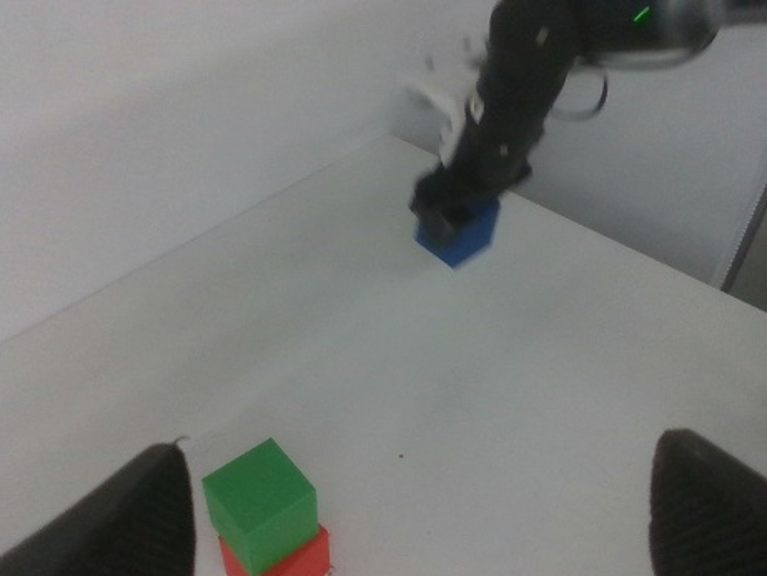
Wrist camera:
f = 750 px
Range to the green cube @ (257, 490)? about 17.7 inches
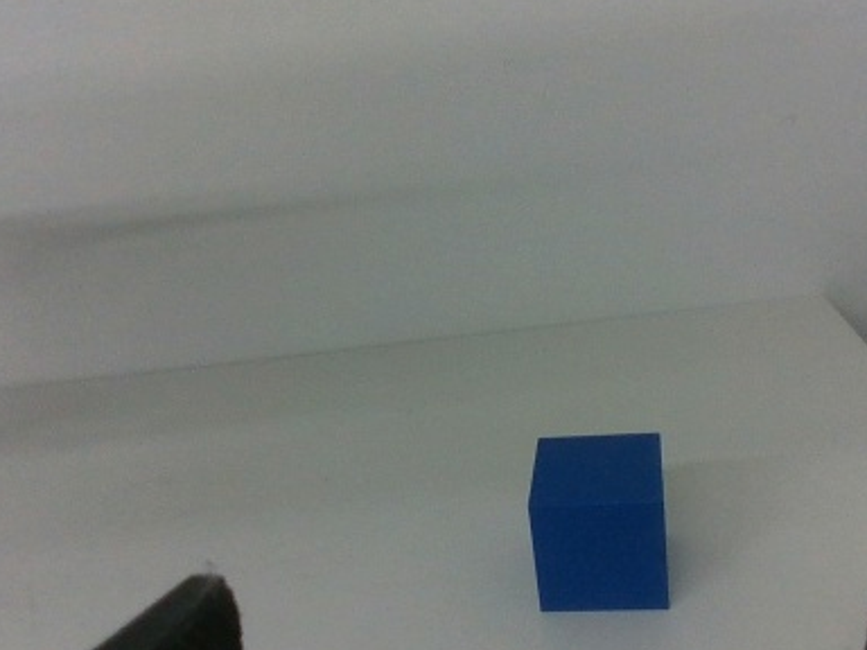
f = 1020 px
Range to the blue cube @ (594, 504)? about 14.4 inches
